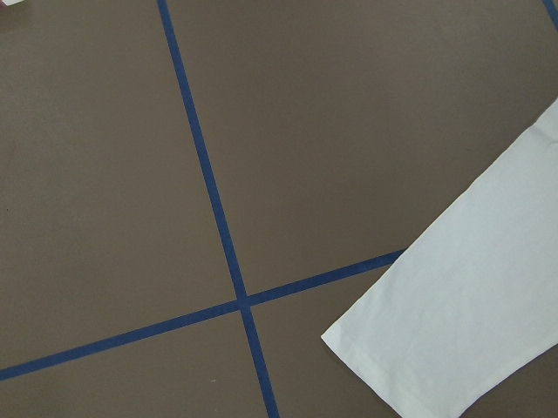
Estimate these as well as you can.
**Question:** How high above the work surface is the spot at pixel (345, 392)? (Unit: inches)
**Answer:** 0.0 inches

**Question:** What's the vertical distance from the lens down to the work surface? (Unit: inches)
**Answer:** 15.4 inches

